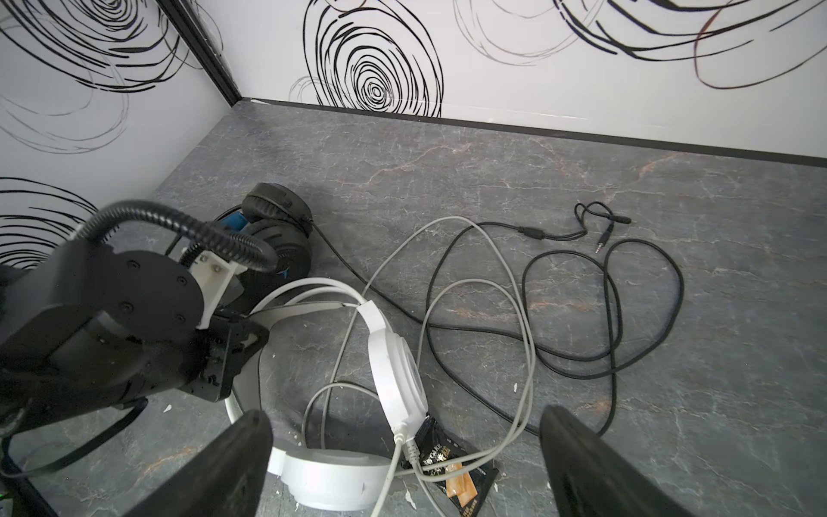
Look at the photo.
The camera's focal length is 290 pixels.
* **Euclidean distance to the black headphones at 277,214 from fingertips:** 35.8 cm.
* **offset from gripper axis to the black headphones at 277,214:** Left by 16.8 cm; down by 4.0 cm.
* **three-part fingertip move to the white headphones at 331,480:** Left by 5.6 cm; down by 16.7 cm; forward by 7.1 cm.
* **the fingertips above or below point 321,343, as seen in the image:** Below.
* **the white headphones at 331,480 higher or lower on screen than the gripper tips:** Lower.
